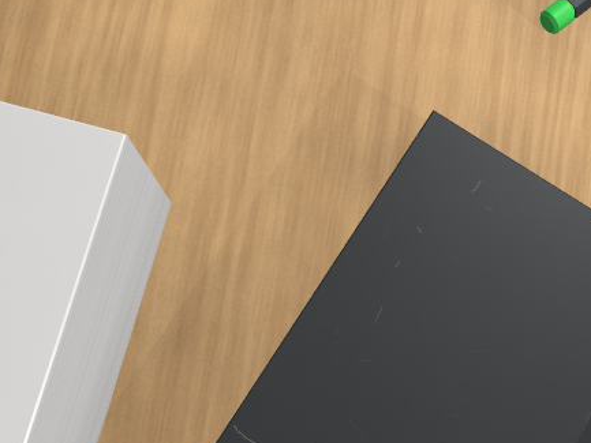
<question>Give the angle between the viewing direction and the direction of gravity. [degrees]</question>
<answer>About 13 degrees</answer>
